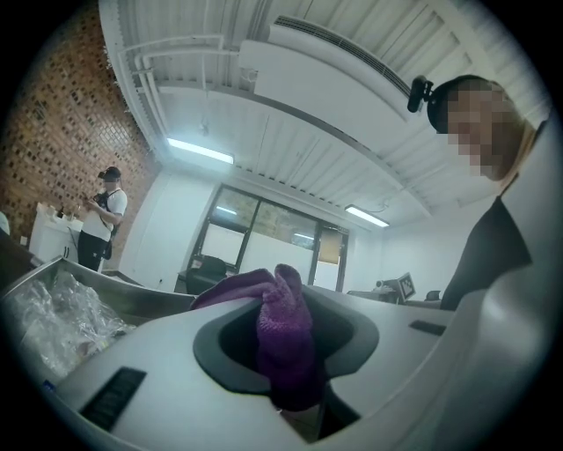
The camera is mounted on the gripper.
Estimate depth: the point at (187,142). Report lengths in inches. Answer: Approximately 57.9 in.
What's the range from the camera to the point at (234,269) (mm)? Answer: It's roughly 2409 mm from the lens.
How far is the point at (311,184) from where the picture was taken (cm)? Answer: About 255.0 cm from the camera.
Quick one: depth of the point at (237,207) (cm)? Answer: Around 279.1 cm.
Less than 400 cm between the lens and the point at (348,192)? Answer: yes
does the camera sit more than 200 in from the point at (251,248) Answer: no
